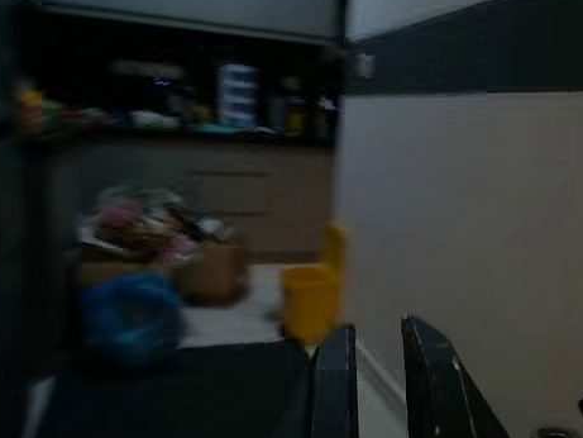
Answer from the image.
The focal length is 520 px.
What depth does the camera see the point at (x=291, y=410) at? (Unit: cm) The camera is 8.8 centimeters from the point at (x=291, y=410).
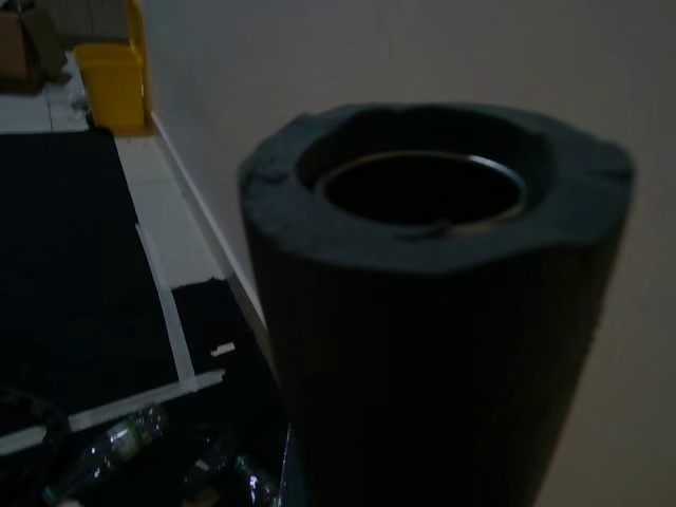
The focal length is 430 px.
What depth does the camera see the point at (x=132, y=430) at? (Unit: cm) The camera is 70.2 centimeters from the point at (x=132, y=430).
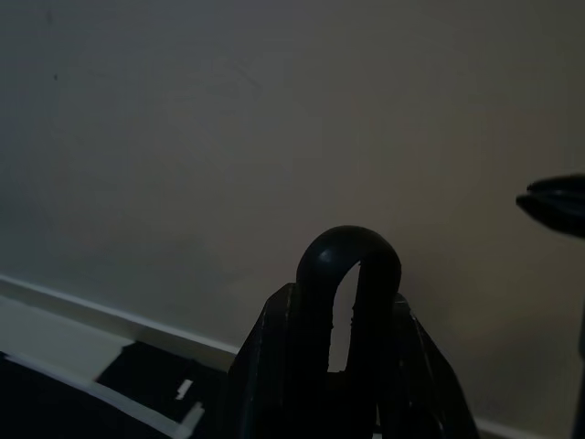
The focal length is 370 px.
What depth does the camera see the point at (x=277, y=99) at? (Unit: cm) The camera is 48.7 centimeters from the point at (x=277, y=99).
